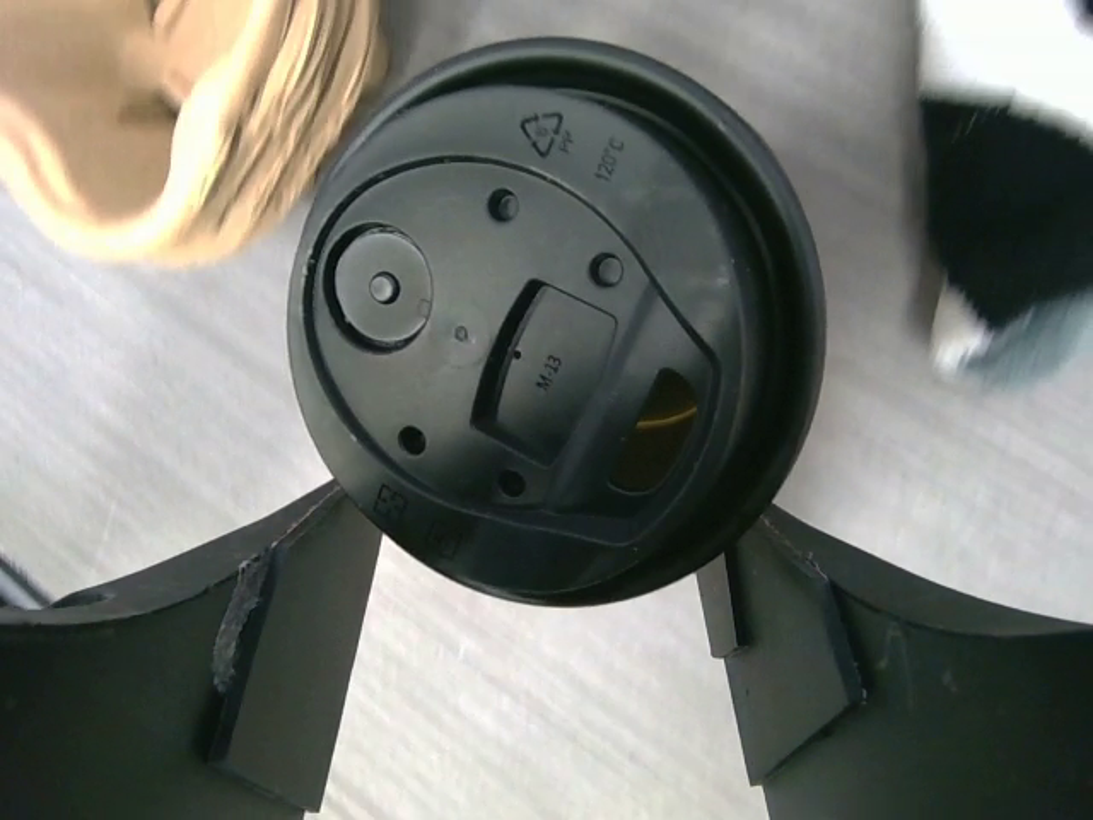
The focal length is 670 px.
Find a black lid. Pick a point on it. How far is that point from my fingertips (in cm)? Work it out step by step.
Where the fingertips would meet: pixel (536, 490), depth: about 14.9 cm
Black lid: pixel (555, 315), depth: about 9.0 cm
Forward = object depth - fingertip depth = 9.0 - 14.9 = -5.9 cm
Right of the fingertips: about 0.4 cm
Down from the fingertips: about -3.1 cm
Total distance = sqrt(forward^2 + right^2 + down^2) = sqrt((-5.9)^2 + 0.4^2 + (-3.1)^2) = 6.7 cm
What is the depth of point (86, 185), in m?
0.166
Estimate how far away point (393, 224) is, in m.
0.096
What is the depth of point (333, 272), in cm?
10.2
